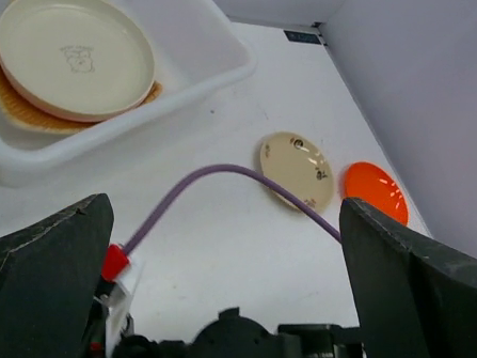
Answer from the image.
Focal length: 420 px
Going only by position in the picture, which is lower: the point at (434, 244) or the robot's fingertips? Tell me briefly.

In the picture, the point at (434, 244) appears lower than the robot's fingertips.

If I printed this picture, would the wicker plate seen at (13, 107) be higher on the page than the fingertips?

Yes.

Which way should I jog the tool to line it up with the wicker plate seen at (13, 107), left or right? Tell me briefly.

Going by the photo, left.

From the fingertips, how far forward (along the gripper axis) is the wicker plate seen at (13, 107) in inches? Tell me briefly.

Still 10.5 in.

